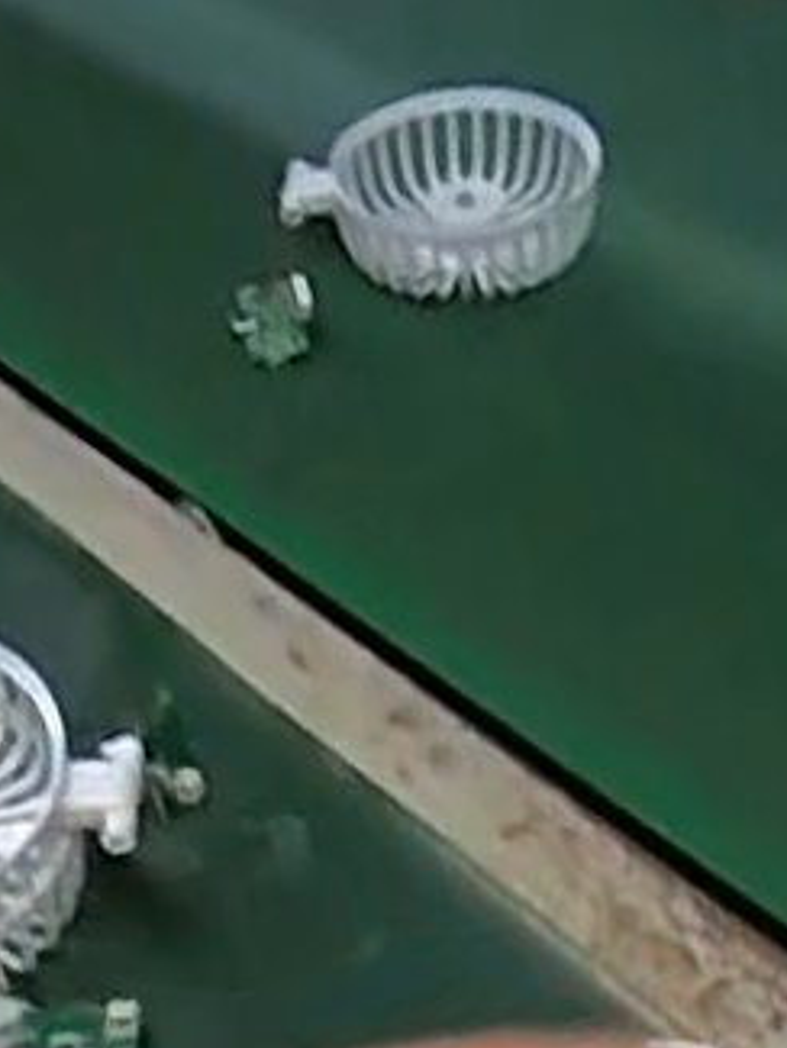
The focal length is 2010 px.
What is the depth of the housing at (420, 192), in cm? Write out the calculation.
Endpoints: (278, 192), (600, 192)
Physical span: about 11.2 cm
Span in pixels = 600 - 278 = 322 px
Distance = focal length * physical span / span in pixels = 2010 * 11.2 / 322 = 69.9 cm
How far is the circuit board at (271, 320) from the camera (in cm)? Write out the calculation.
Endpoints: (273, 276), (273, 370)
Physical span: about 3.2 cm
Span in pixels = 370 - 276 = 94 px
Distance = focal length * physical span / span in pixels = 2010 * 3.2 / 94 = 68.4 cm
